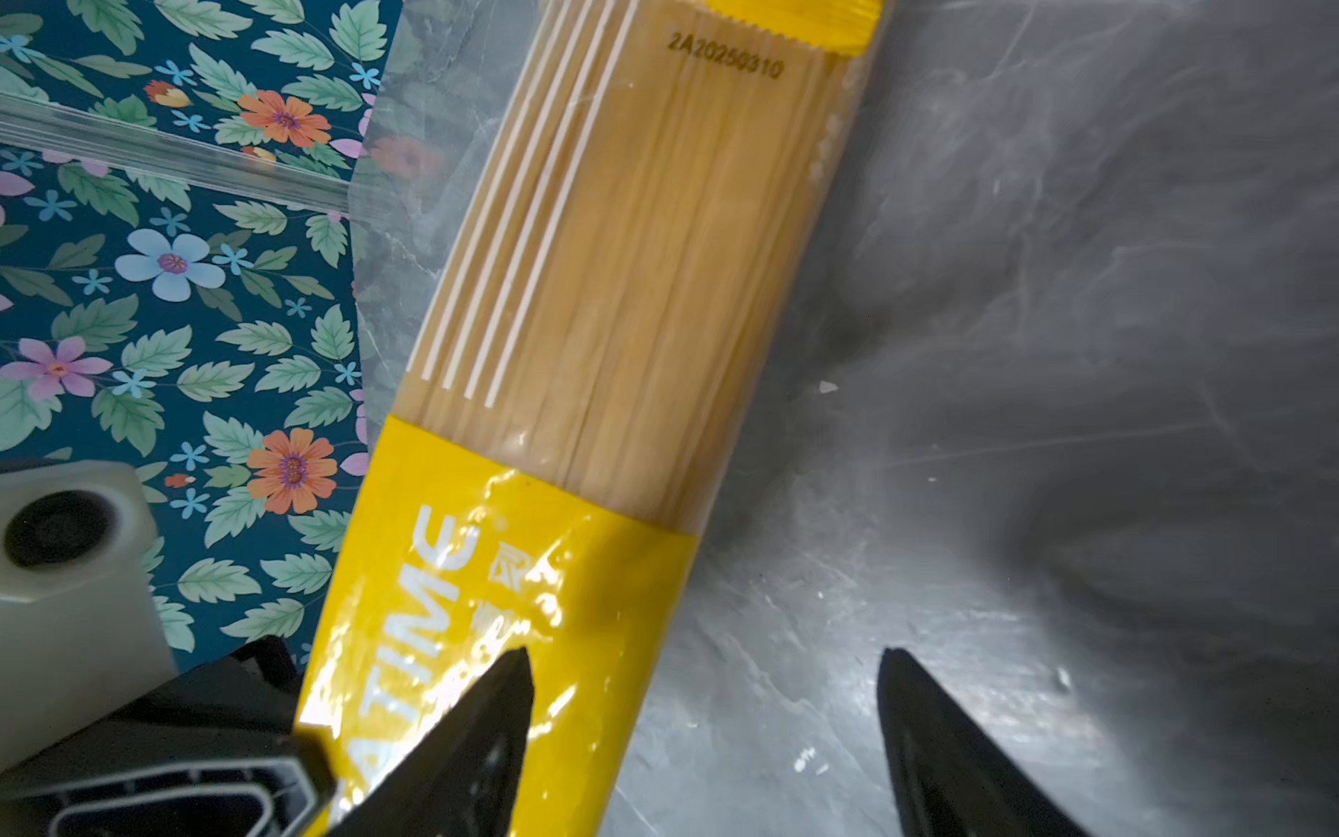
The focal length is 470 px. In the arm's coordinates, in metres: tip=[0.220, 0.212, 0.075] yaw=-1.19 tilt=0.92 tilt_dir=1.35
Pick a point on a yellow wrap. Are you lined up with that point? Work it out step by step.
Yellow wrap: at (572, 600)
Where the gripper would land if lowered straight down: (858, 586)
Gap right in the image: about -0.030 m
Gap up in the image: about 0.008 m, after correcting for the viewing angle (in raw pixels, the point is below the landing spot)
Image right, in the arm's axes = (cos(yaw), sin(yaw)) = (cos(-1.19), sin(-1.19)) = (0.372, -0.928)
Image up, in the arm's axes = (-sin(yaw), cos(yaw)) = (0.928, 0.372)
Move = gap right * image right + gap up * image up = -0.030 * (0.372, -0.928) + 0.008 * (0.928, 0.372) = (-0.004, 0.031) m
Target = tip + move = (0.220, 0.212) + (-0.004, 0.031) = (0.216, 0.243) m
Distance to move = sqrt((-0.004)^2 + 0.031^2) = 0.031 m
Lined up (within 0.02 m)? 0.031 >= 0.02, so no
